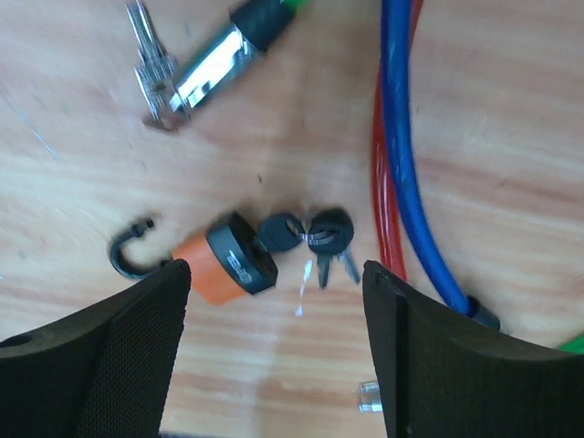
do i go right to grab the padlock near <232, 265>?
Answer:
No.
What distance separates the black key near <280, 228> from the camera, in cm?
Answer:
About 20.3cm.
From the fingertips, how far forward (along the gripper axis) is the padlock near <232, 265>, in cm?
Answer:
About 3.2cm.
